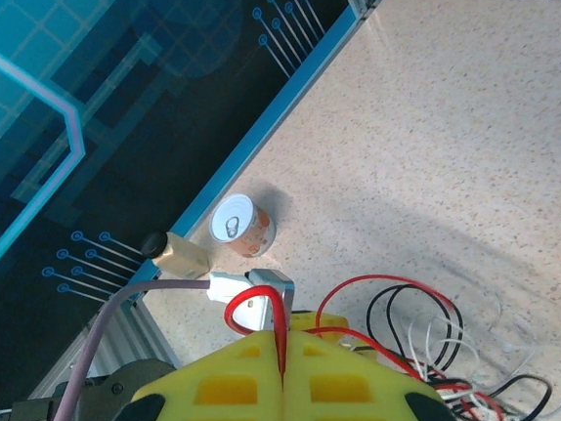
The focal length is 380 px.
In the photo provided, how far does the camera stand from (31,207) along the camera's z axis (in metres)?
0.540

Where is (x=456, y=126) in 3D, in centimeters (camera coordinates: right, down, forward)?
(22.6, -10.8, 48.9)

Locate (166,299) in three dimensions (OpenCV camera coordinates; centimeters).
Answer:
(-18.3, 14.3, 61.5)

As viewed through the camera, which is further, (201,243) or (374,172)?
(201,243)

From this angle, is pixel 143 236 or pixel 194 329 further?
pixel 143 236

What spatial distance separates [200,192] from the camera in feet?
2.328

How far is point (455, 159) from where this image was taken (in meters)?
0.469

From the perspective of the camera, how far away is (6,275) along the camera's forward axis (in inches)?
22.03

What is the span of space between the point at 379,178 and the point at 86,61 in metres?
0.422

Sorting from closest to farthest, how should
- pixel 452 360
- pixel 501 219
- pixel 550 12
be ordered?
1. pixel 452 360
2. pixel 501 219
3. pixel 550 12

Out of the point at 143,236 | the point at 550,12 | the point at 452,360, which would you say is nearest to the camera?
the point at 452,360

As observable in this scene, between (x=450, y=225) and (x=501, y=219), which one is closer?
(x=501, y=219)

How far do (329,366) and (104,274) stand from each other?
676 mm

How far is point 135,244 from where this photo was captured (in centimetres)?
67.6

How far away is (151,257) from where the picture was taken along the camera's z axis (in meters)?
0.531

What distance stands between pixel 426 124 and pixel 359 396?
50.1 centimetres

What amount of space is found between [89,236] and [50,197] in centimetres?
9.2

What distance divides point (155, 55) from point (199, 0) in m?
0.105

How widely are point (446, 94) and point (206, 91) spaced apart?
367 millimetres

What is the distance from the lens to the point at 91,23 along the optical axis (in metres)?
0.489

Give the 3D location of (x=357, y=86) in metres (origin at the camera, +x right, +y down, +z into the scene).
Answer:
(0.123, -0.199, 0.612)

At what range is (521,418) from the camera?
1.078ft

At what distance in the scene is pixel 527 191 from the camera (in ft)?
1.343
